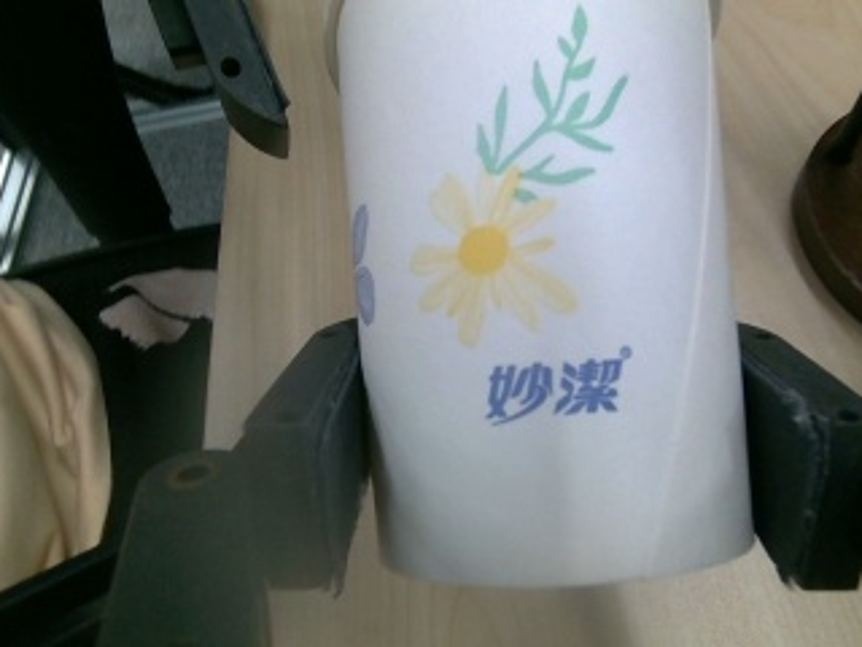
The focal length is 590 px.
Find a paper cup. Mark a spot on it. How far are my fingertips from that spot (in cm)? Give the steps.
Where the fingertips would meet: pixel (535, 367), depth ≈ 11.2 cm
Paper cup: pixel (532, 130), depth ≈ 5.9 cm
Ahead = object depth - fingertip depth = 5.9 - 11.2 = -5.3 cm
Right of the fingertips ≈ -0.5 cm
Down from the fingertips ≈ -2.8 cm
Straight-line distance = √(ahead² + right² + down²) = √((-5.3)² + (-0.5)² + (-2.8)²) = 6.0 cm
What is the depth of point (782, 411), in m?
0.069
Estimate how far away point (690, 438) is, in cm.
6.3
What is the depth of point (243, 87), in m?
0.092
